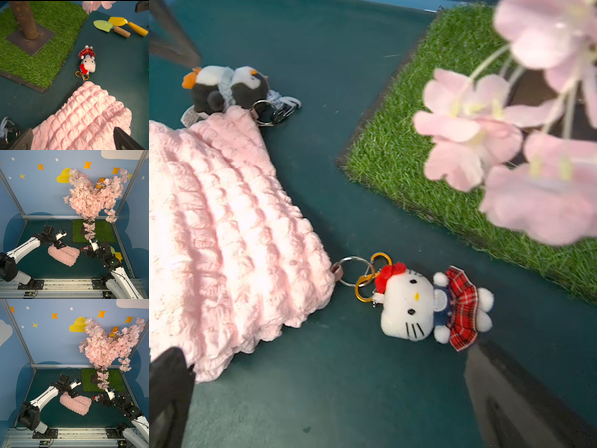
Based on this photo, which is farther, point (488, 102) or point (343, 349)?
point (343, 349)

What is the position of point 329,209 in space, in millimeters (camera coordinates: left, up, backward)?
(54, 17, -348)

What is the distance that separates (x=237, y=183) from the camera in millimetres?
307

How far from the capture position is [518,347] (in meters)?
0.29

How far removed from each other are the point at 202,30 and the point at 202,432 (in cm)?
66.1

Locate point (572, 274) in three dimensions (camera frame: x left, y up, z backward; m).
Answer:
(-0.178, -0.042, -0.313)

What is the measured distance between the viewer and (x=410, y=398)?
0.878 ft

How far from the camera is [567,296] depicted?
0.31m

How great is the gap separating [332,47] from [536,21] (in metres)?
0.47

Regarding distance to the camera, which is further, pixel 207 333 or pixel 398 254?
pixel 398 254

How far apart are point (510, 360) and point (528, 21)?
9.4 centimetres

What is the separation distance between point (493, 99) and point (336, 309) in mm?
223

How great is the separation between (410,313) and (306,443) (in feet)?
0.44

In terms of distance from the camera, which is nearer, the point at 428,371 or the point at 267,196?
the point at 428,371

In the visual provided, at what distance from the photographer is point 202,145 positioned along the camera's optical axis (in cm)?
33.9

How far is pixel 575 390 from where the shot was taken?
0.896 ft

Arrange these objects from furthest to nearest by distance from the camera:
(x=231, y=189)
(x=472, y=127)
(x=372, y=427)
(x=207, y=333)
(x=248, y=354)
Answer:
1. (x=231, y=189)
2. (x=248, y=354)
3. (x=372, y=427)
4. (x=207, y=333)
5. (x=472, y=127)

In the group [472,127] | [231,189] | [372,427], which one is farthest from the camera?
[231,189]

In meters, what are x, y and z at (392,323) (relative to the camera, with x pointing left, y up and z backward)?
(-0.014, -0.082, -0.279)

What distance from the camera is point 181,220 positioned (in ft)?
0.86

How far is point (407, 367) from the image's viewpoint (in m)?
0.28

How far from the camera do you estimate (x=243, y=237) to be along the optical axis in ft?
0.91

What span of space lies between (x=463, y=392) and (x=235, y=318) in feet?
0.66
